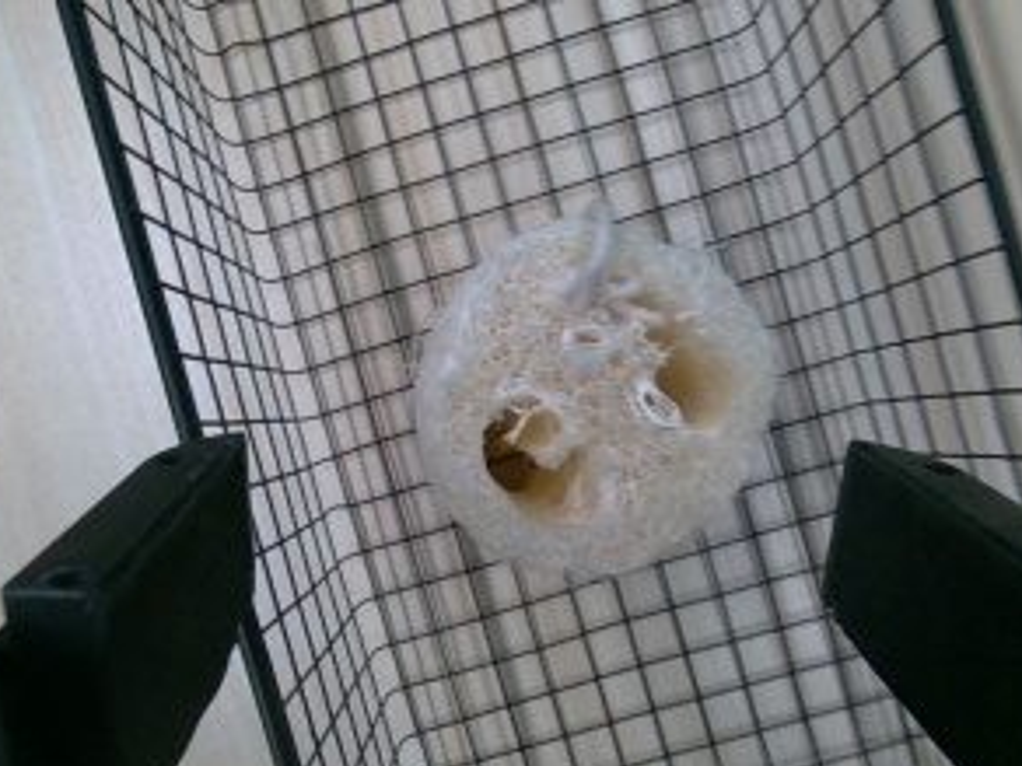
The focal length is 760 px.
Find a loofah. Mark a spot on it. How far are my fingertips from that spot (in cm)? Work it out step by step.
Where the fingertips would meet: pixel (524, 463), depth ≈ 11.2 cm
Loofah: pixel (593, 407), depth ≈ 12.9 cm
Forward = object depth - fingertip depth = 12.9 - 11.2 = 1.7 cm
Right of the fingertips ≈ 1.3 cm
Down from the fingertips ≈ -0.9 cm
Straight-line distance = √(forward² + right² + down²) = √(1.7² + 1.3² + (-0.9)²) = 2.3 cm
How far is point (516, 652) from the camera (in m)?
0.21
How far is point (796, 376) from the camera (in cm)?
20.6
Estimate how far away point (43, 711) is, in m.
0.06
